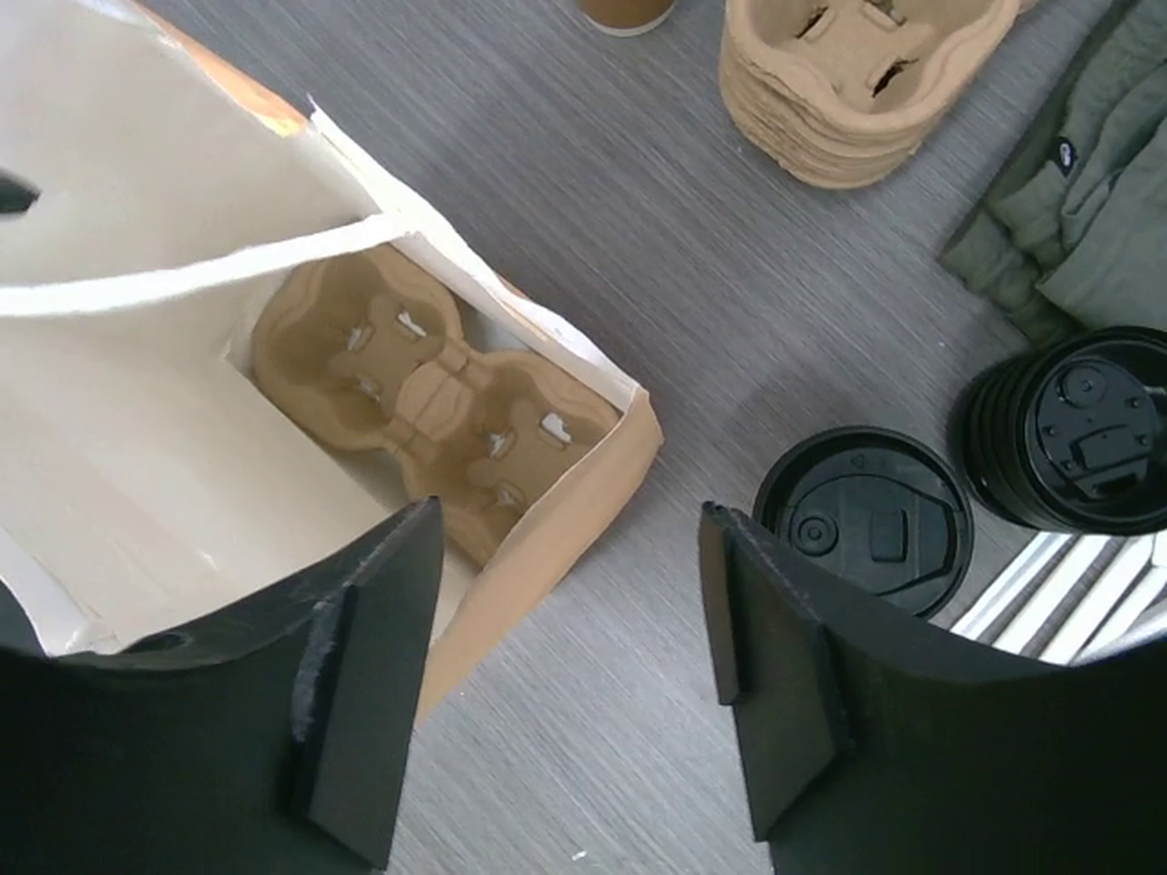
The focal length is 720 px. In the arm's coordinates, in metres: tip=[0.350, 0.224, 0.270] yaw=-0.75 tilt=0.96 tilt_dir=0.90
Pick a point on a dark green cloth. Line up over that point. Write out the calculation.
Dark green cloth: pixel (1063, 241)
Spot straight below the gripper: (636, 506)
Gap right in the image ≈ 0.200 m
Gap up in the image ≈ 0.122 m
Image right, in the arm's axes = (cos(yaw), sin(yaw)) = (cos(-0.75), sin(-0.75)) = (0.732, -0.682)
Image up, in the arm's axes = (-sin(yaw), cos(yaw)) = (0.682, 0.732)
Move = gap right × image right + gap up × image up = 0.200 × (0.732, -0.682) + 0.122 × (0.682, 0.732) = (0.230, -0.047) m
New position = tip + move = (0.350, 0.224) + (0.230, -0.047) = (0.580, 0.177) m
Distance to move = √(0.230² + (-0.047)²) = 0.235 m
Lined up before moving (within 0.02 m)? 0.235 ≥ 0.02, so no
